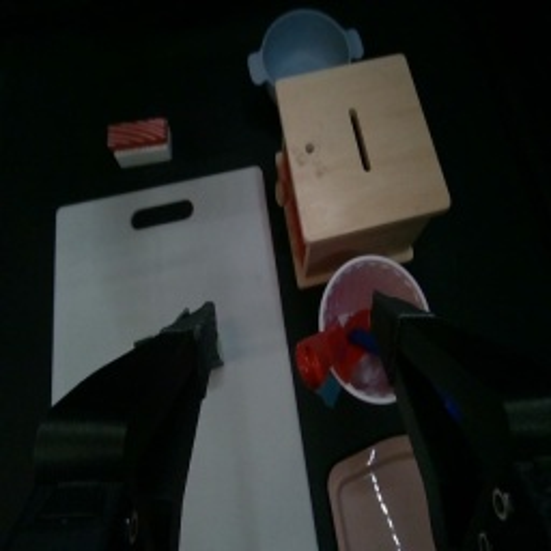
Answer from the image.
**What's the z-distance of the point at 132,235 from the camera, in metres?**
0.423 metres.

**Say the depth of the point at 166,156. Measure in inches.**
17.4 inches.

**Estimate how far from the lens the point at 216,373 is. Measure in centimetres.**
39.0 centimetres.

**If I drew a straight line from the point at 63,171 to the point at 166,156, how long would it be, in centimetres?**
13.7 centimetres.

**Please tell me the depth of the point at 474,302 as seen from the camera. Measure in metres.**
0.419 metres.

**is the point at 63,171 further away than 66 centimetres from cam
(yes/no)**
No.

